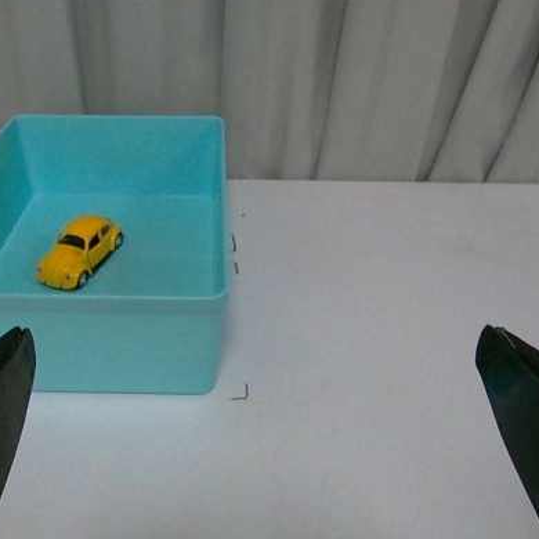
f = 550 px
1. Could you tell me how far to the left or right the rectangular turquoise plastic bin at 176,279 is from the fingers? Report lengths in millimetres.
left by 29
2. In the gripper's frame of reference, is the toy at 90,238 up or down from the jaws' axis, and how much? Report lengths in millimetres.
down by 206
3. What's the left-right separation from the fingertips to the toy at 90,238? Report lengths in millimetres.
left by 109
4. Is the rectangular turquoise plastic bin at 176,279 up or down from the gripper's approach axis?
down
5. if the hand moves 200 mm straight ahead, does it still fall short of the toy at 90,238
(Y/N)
Y
